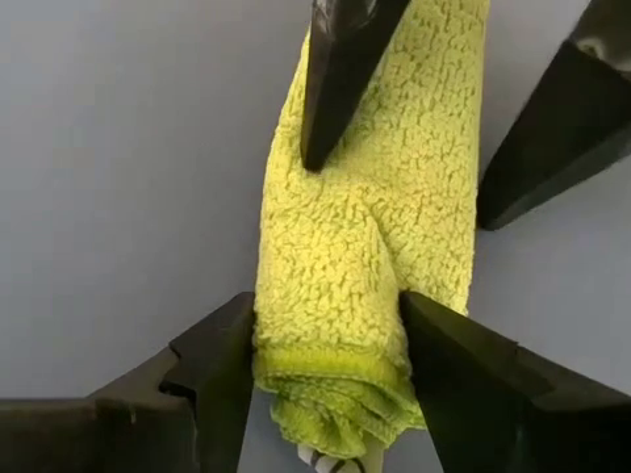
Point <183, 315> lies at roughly 5.0 inches from the camera.
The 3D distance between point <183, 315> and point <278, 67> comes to 4.0 inches.
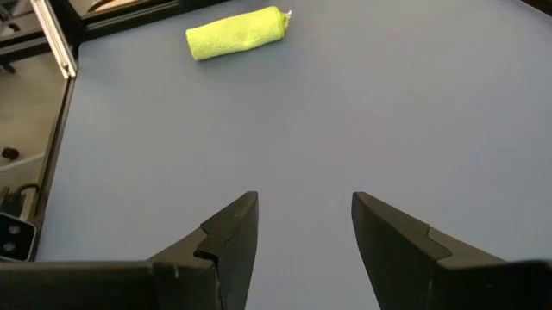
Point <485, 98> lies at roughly 13.2 inches from the camera.
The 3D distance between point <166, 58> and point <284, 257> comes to 15.0 inches.
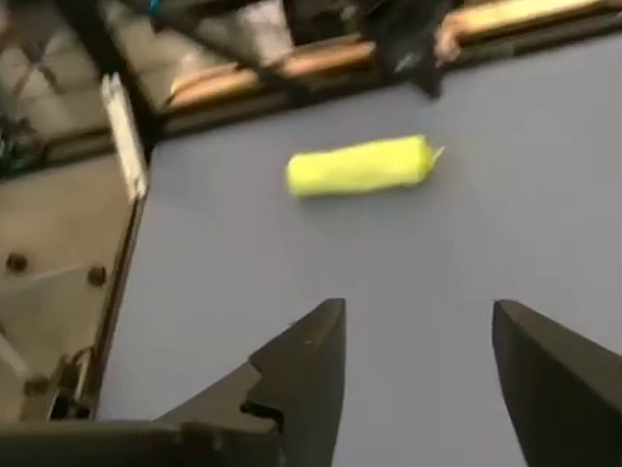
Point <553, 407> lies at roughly 2.9 inches from the camera.
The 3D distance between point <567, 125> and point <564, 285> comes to 8.6 inches.
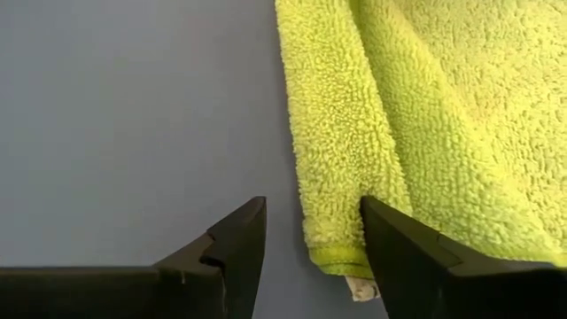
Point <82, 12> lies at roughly 6.4 inches from the camera.
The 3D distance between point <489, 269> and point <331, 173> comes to 2.5 inches.
